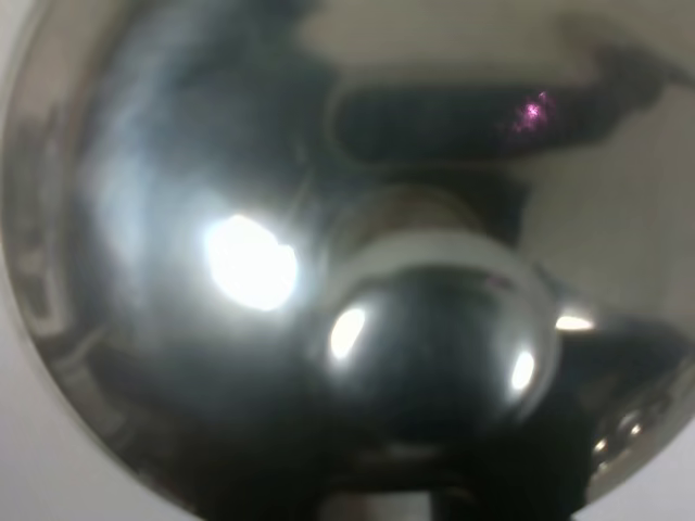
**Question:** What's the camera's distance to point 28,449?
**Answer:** 7.2 inches

